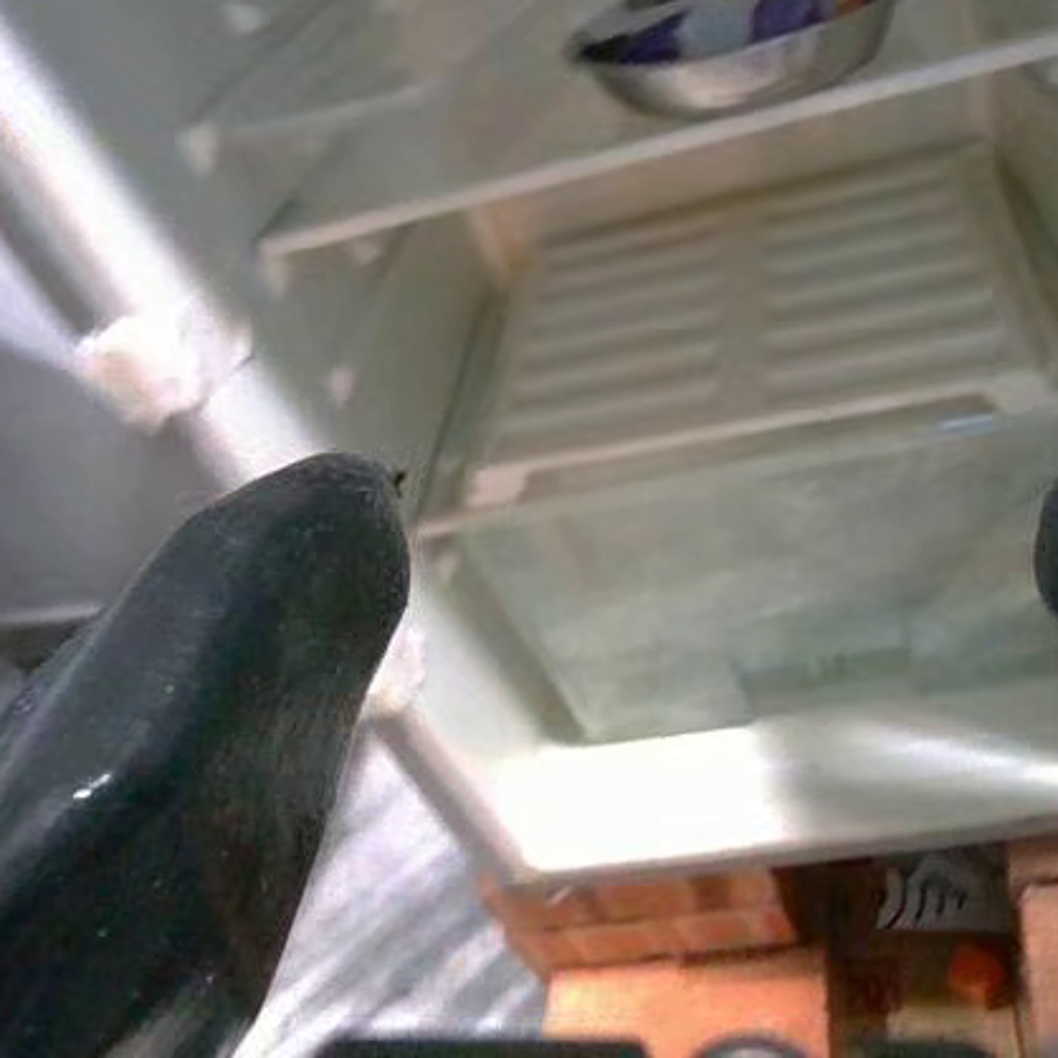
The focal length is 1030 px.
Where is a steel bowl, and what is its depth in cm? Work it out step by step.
Position in the image: (732, 82)
Opposite edges: (597, 83), (880, 41)
Span in the image = sqrt((880 - 597)**2 + (83 - 41)**2) = 286 px
True span ~ 11.9 cm
Depth = focal length * true span / span in the image = 1030 * 11.9 / 286 = 42.9 cm
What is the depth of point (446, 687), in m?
0.590
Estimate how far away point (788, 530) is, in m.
0.579
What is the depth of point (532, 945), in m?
0.763
